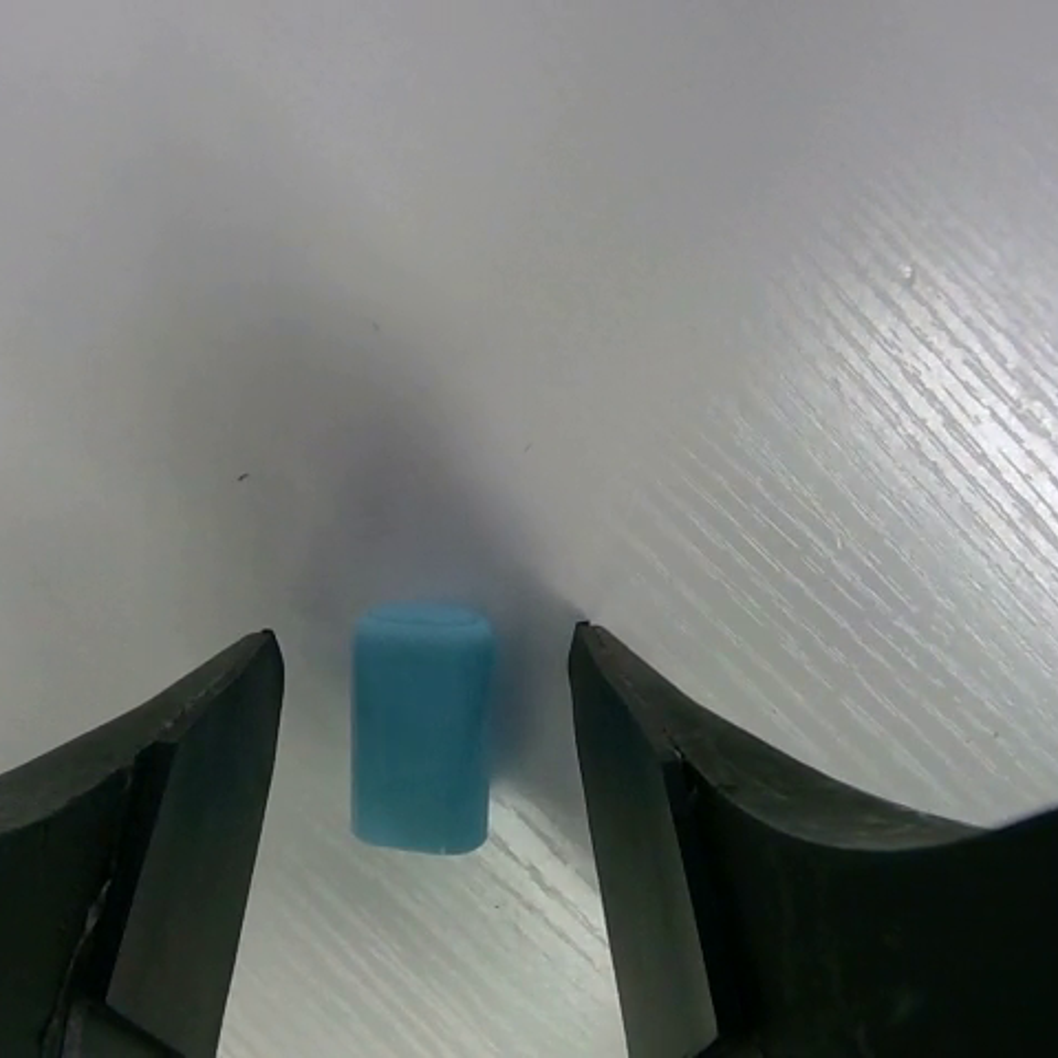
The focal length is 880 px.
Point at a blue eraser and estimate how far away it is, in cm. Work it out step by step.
Position in the image: (424, 655)
Edge pixels: (424, 605), (424, 851)
Size in the image = 851 - 605 = 246 px
Real size ~ 4.5 cm
Depth = focal length * real size / size in the image = 880 * 4.5 / 246 = 16.1 cm
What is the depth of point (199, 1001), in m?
0.103
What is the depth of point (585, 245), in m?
0.137
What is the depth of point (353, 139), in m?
0.140
